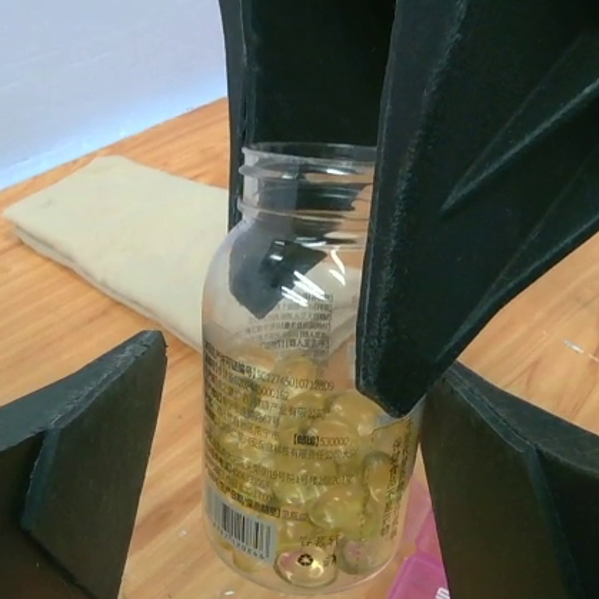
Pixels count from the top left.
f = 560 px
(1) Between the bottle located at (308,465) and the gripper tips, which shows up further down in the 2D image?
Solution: the bottle located at (308,465)
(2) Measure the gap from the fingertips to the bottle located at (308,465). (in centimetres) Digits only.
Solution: 4.5
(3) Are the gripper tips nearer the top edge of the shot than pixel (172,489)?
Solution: yes
